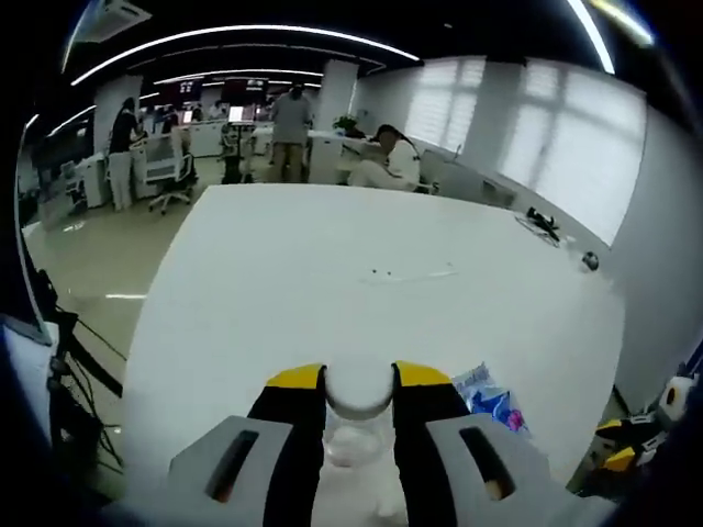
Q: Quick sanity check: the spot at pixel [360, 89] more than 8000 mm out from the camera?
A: No
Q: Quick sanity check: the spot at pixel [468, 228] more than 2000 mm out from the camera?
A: No
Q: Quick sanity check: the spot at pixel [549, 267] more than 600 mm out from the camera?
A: Yes
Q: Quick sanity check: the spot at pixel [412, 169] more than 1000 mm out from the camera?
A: Yes
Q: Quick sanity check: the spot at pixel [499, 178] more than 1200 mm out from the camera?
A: Yes
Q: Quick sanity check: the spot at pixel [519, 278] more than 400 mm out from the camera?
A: Yes
